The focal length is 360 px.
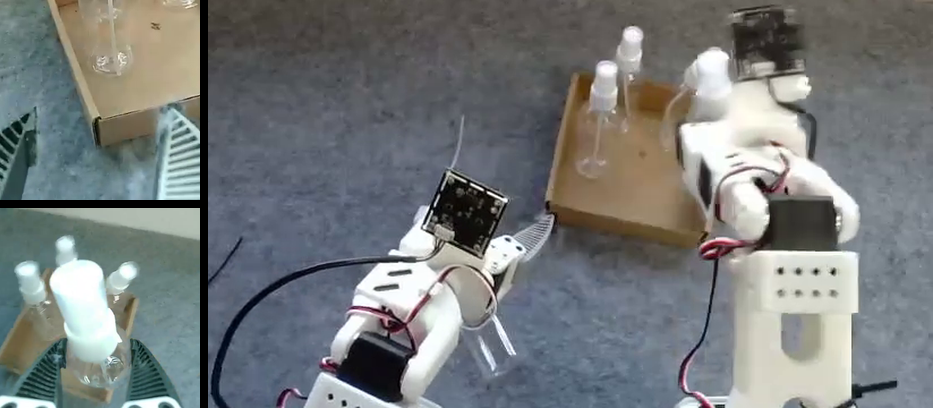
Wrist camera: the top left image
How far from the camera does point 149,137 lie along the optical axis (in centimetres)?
25.8

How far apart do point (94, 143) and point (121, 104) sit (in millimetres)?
36

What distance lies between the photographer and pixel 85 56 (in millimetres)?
296

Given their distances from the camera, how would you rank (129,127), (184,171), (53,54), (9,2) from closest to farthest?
(184,171) → (129,127) → (53,54) → (9,2)

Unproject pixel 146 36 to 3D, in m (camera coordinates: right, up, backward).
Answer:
(0.039, 0.054, -0.305)

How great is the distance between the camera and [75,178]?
0.245 m

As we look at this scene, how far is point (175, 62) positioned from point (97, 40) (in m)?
0.068

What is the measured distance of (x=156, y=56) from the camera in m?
0.294

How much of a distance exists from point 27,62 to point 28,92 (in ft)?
0.102

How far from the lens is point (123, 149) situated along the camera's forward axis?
0.254 meters

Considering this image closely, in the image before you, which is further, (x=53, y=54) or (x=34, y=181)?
(x=53, y=54)

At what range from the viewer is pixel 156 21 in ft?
1.027

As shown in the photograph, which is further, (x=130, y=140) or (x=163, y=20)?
(x=163, y=20)

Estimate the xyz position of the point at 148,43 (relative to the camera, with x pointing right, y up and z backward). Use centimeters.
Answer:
(4.0, 4.6, -30.1)

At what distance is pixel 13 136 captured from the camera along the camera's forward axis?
0.115 meters

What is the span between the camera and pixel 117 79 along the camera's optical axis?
0.283 m

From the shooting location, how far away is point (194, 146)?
0.109 meters

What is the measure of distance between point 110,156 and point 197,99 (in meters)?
0.068

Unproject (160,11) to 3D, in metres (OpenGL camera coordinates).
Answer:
(0.053, 0.078, -0.319)

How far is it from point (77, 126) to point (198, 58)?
10.9 cm

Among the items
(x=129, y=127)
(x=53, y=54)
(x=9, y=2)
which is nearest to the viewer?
(x=129, y=127)

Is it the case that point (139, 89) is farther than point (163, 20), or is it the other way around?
point (163, 20)

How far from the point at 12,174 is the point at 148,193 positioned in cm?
15.0
